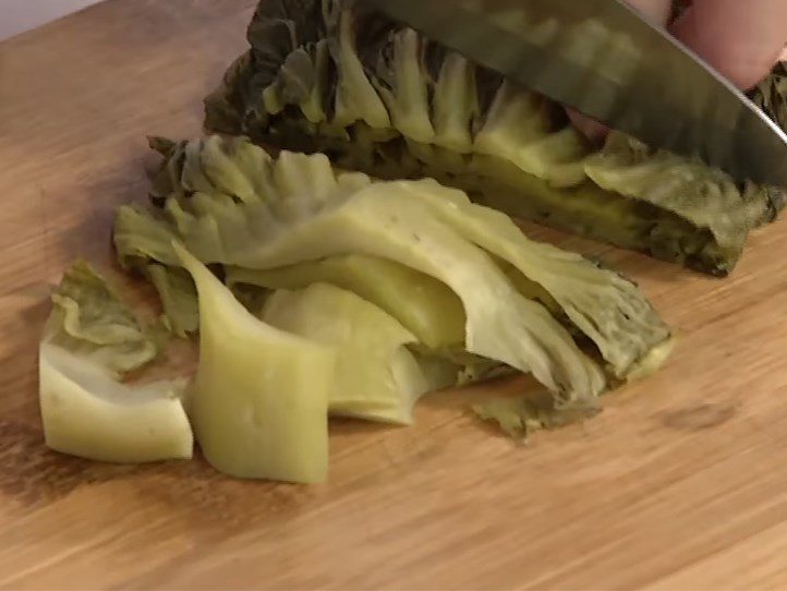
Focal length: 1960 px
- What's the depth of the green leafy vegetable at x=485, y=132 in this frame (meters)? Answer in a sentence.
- The distance from the camera to the green leafy vegetable at x=485, y=132 is 0.343 m.
